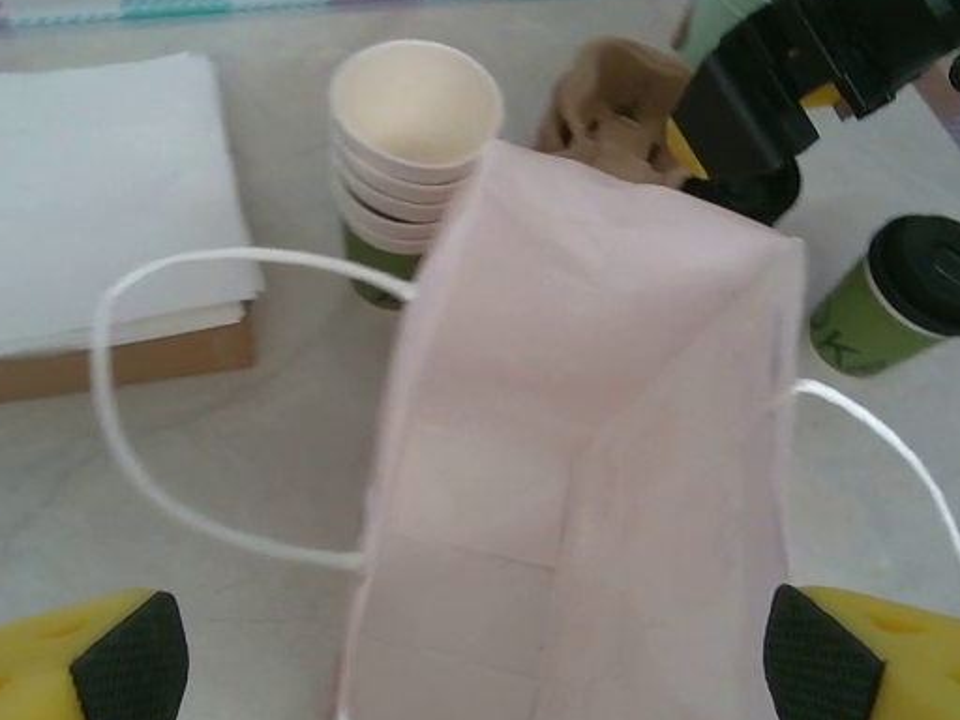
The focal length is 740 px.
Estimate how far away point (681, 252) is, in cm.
27.4
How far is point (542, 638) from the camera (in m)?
0.430
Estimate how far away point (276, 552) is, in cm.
42.3
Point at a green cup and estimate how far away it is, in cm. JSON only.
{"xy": [927, 285], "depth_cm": 44.9}
